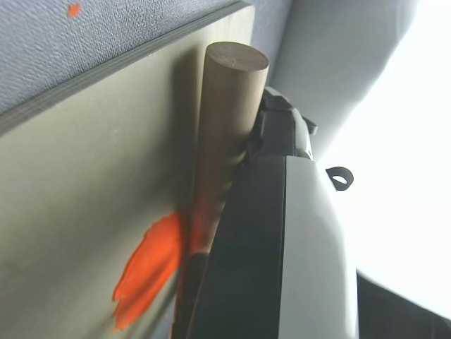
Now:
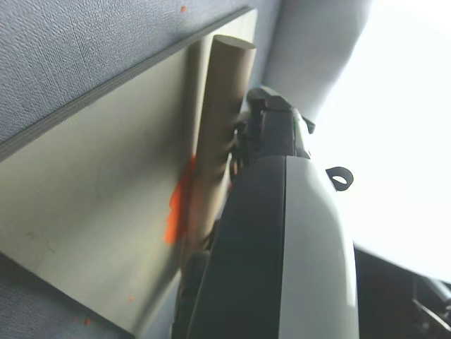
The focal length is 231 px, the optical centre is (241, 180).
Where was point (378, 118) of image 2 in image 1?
[413, 147]
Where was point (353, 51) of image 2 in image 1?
[388, 63]
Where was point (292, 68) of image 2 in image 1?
[306, 82]
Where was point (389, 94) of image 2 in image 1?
[430, 120]
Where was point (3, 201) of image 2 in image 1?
out of view
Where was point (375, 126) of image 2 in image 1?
[408, 156]
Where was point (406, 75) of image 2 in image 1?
out of view
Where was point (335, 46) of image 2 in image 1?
[363, 56]
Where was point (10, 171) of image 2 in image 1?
out of view
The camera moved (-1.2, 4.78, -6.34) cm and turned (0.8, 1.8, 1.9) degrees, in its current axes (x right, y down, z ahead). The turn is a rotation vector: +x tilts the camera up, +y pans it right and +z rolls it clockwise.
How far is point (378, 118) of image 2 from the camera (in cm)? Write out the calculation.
In image 1: (413, 147)
Lens distortion: small
Without the rotation = (413, 147) rotated by (-0.8, -1.8, -1.9) degrees = (401, 146)
Disparity in y = 146 - 118 = 28 px
Pixels from centre = 146 - 180 = -34 px
Depth = (focal length * move down - pixels from centre * move ahead) / disparity = (231 * 4.78 - (-34) * (-6.34)) / 28 = (1104.18 - 215.56) / 28 = 888.62 / 28 = 31.7 cm
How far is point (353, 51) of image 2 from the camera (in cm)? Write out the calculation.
In image 1: (388, 63)
Lens distortion: small
Without the rotation = (388, 63) rotated by (-0.8, -1.8, -1.9) degrees = (373, 65)
Disparity in x = 373 - 353 = 20 px
Pixels from centre = 373 - 241 = 132 px
Depth = (focal length * move right - pixels from centre * move ahead) / disparity = (231 * (-1.2) - 132 * (-6.34)) / 20 = (-277.2 - (-836.88)) / 20 = 559.68 / 20 = 28.0 cm
